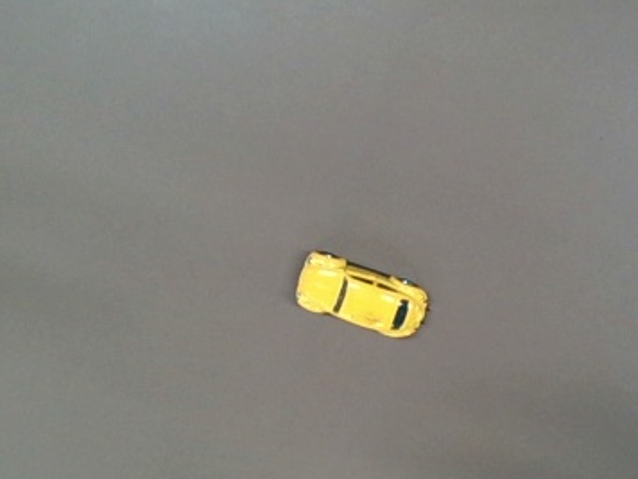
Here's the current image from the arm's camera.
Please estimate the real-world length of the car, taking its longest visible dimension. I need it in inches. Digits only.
4.2
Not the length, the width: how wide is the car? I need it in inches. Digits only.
1.8
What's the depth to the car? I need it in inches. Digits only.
21.6
